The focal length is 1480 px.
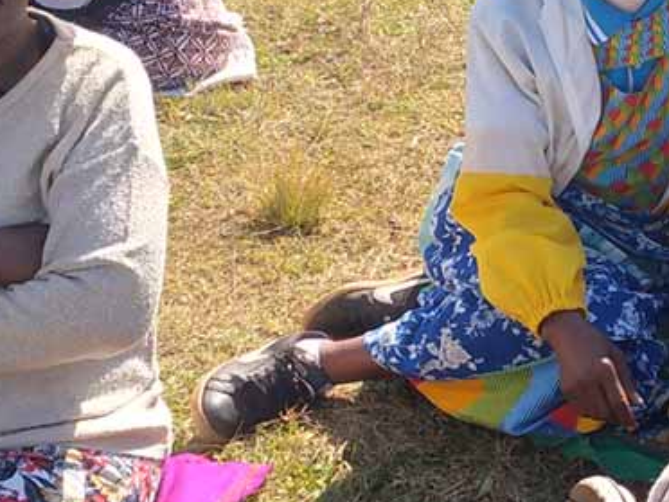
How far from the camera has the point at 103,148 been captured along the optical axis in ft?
8.80

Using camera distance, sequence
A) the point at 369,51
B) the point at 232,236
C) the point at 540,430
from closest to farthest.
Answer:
the point at 540,430 < the point at 232,236 < the point at 369,51

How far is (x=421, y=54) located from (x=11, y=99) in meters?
3.61

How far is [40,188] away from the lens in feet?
8.90

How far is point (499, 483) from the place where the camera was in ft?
10.3

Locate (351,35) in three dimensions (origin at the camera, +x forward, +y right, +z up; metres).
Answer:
(6.53, 0.08, 0.95)

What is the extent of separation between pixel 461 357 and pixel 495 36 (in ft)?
2.33

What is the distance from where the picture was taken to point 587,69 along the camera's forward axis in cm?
299

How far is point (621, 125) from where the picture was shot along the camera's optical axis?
10.1ft

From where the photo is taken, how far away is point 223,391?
343cm

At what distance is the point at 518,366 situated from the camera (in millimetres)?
3225

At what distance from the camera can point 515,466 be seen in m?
3.19

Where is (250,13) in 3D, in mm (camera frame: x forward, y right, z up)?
(7075, -396, 1130)

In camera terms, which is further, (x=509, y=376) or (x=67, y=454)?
(x=509, y=376)

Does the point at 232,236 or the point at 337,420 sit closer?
the point at 337,420

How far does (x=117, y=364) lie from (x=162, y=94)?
3.28 m

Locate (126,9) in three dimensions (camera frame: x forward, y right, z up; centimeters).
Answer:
(612, -85, 99)

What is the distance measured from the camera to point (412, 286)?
381 centimetres

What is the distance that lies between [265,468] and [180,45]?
318cm

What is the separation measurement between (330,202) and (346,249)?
33cm

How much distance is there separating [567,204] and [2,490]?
1350 mm

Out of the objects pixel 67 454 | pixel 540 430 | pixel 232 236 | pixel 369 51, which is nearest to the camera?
pixel 67 454
